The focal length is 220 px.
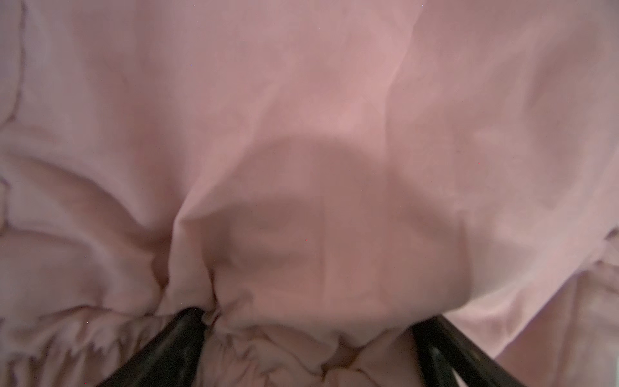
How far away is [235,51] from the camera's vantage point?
8.6cm

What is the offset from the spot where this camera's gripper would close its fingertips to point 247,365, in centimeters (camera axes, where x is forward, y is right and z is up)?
(-1.2, -2.2, -1.2)

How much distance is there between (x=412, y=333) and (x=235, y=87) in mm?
119

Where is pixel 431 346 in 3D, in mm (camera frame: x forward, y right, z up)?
(79, 45, -54)

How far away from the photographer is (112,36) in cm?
8.0

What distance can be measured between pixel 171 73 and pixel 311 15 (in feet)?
0.19

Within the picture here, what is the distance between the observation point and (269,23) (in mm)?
84

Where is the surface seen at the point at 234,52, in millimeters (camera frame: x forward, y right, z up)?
(86, -29, 50)

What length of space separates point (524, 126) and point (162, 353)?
5.88 inches

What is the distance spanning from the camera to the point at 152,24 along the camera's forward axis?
0.08 metres

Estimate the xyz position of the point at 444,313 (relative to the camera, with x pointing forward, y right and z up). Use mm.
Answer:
(90, 57, -48)

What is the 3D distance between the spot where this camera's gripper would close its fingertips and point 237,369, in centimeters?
3.1

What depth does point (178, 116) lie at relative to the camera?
0.09m

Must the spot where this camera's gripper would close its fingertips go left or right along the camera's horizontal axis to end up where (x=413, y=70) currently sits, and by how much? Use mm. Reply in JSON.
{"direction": "right", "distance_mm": 43}

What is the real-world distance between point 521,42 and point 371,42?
0.05 m

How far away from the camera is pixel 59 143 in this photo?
78 millimetres

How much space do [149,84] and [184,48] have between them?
19 mm

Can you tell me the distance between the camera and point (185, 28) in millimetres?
83

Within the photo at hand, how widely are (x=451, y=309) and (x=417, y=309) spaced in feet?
0.07

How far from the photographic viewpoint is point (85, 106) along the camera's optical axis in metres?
0.08

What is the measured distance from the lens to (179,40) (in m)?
0.08
